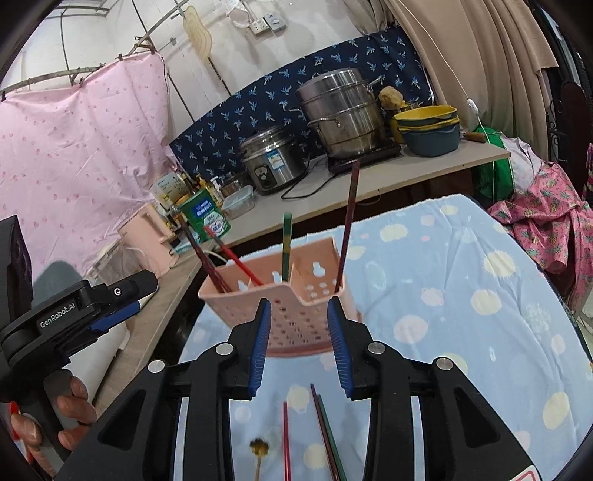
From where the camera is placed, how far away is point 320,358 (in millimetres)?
298

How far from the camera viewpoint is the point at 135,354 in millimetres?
408

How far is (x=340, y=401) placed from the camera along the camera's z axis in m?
0.235

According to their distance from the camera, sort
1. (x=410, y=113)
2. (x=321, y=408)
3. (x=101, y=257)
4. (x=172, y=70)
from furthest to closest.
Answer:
(x=172, y=70), (x=410, y=113), (x=101, y=257), (x=321, y=408)

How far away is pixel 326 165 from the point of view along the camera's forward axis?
0.998 meters

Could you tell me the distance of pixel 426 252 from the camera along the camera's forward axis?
0.368m

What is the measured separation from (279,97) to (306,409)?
3.894ft

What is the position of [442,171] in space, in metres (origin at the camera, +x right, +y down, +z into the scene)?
(0.410, -0.221, 0.533)

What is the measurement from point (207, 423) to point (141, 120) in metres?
1.361

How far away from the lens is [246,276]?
0.322m

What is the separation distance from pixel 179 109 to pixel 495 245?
159.0cm

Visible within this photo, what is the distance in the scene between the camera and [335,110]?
66.7 cm

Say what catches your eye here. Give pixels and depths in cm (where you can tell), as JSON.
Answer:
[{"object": "pink perforated holder", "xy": [285, 296], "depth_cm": 24.7}, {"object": "green chopstick", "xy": [286, 246], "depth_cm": 20.9}, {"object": "worktop", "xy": [463, 296], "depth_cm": 26.3}, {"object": "loose chopsticks", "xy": [324, 430], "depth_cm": 20.9}, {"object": "small gold-headed utensil", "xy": [258, 450]}]

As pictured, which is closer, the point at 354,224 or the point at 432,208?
the point at 432,208

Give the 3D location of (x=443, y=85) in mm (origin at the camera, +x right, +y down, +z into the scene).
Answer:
(659, -741, 679)

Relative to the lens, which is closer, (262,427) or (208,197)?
(262,427)

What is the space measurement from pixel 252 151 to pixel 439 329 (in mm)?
887

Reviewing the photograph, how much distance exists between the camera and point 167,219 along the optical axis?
3.416ft
